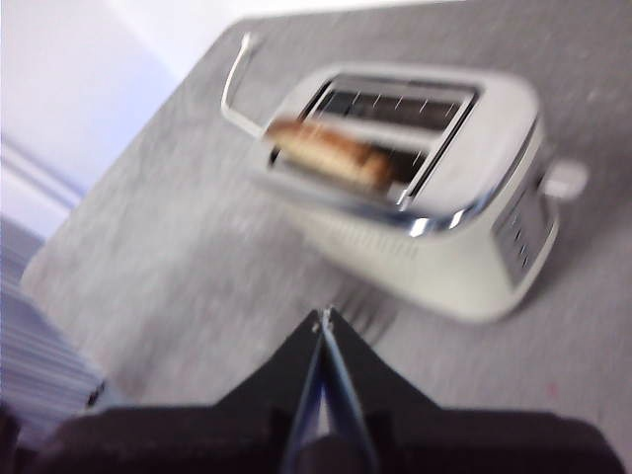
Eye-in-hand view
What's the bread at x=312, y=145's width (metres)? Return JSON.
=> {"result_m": 0.033}
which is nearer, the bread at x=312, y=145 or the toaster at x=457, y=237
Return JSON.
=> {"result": "toaster"}
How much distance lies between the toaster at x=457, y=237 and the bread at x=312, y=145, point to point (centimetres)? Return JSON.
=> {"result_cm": 13.8}
